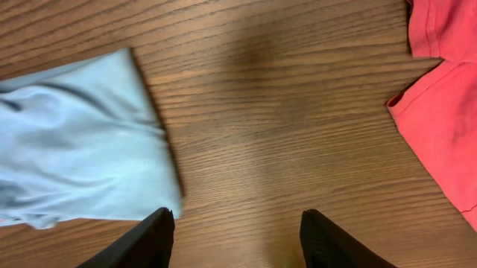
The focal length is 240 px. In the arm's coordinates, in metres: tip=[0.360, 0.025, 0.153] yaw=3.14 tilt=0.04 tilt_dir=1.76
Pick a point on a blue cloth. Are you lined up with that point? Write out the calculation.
Blue cloth: at (86, 167)
Where the gripper would land: (236, 94)
Gap right in the image ≈ -0.164 m
Gap up in the image ≈ -0.079 m
Image right, in the arm's axes = (cos(yaw), sin(yaw)) = (cos(3.14), sin(3.14)) = (-1.000, 0.002)
Image up, in the arm's axes = (-sin(yaw), cos(yaw)) = (-0.002, -1.000)
Move = gap right · image right + gap up · image up = -0.164 · (-1.000, 0.002) + (-0.079) · (-0.002, -1.000) = (0.164, 0.079) m
Goal = tip + move = (0.360, 0.025) + (0.164, 0.079) = (0.524, 0.104) m
Length of the move = √(0.164² + 0.079²) = 0.182 m
Lined up (within 0.02 m)? 0.182 ≥ 0.02, so no
